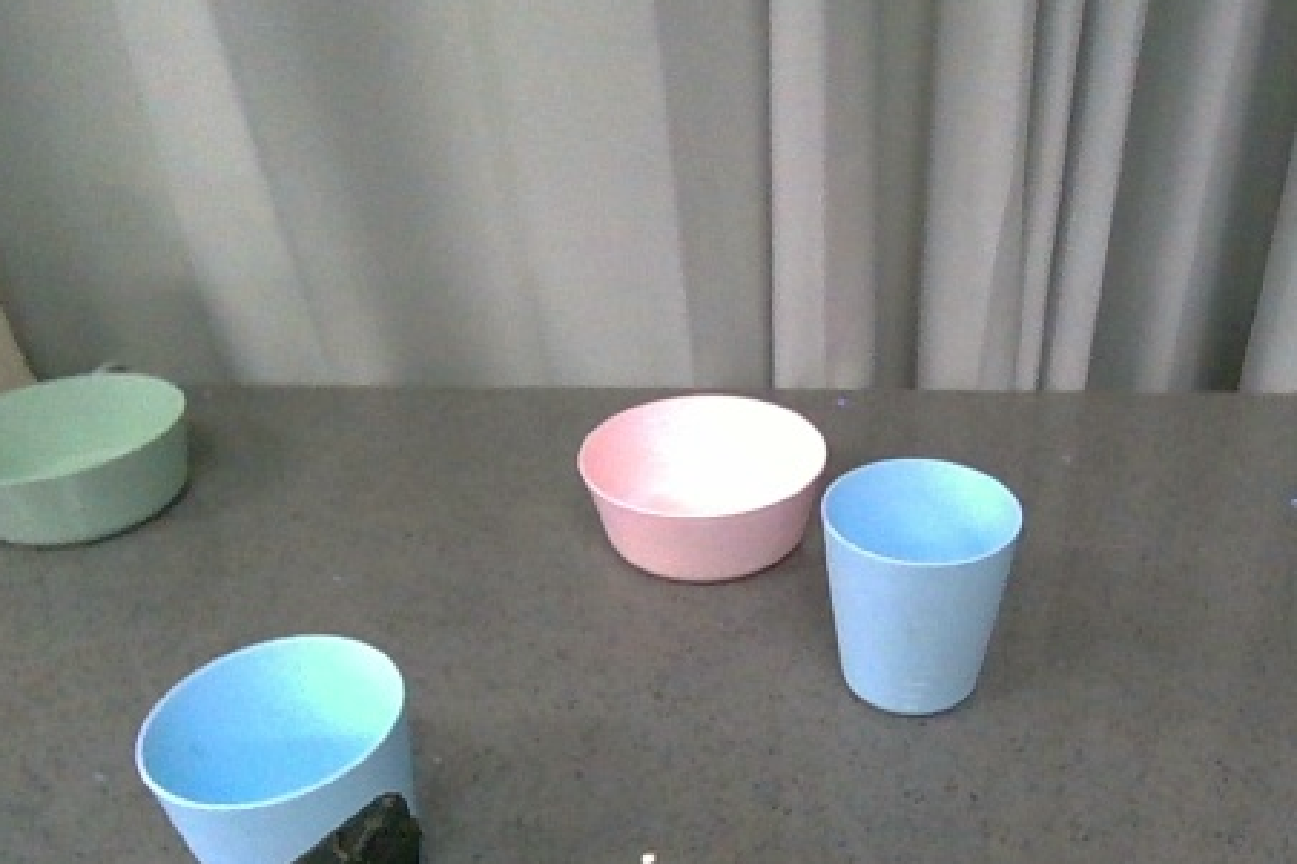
[request] To shove the cup toward the middle of the image, which side of it do you press on, right or left?
[reply] right
[request] For a narrow frame that holds only half the photo, left or right, which half should go in so the part of the green bowl @ [55, 443] is excluded?
[reply] right
